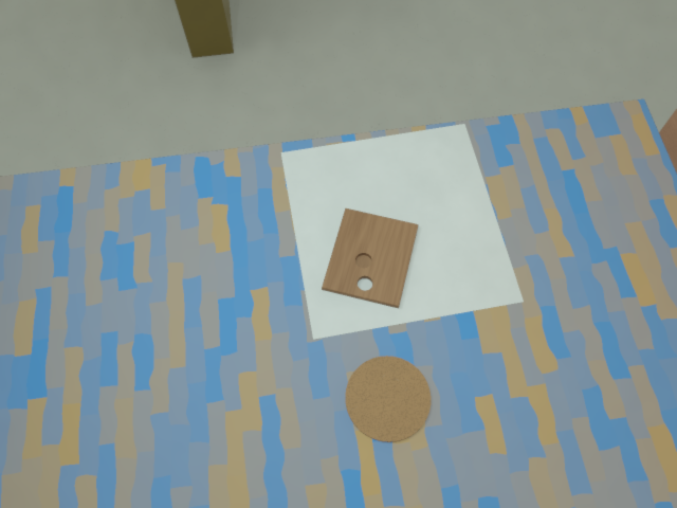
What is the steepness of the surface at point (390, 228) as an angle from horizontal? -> 0°.
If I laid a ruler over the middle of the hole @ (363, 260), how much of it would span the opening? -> 0.8 in.
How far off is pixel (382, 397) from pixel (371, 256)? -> 7.0 in.
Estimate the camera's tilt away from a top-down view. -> 26°.
